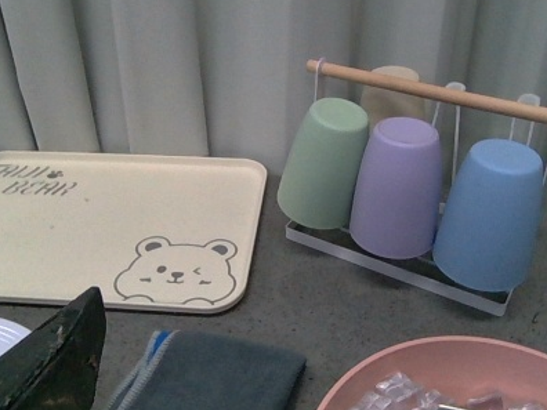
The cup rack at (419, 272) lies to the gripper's right.
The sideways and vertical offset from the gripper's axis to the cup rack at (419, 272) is 5 inches right and 10 inches down.
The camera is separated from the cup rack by 20 inches.
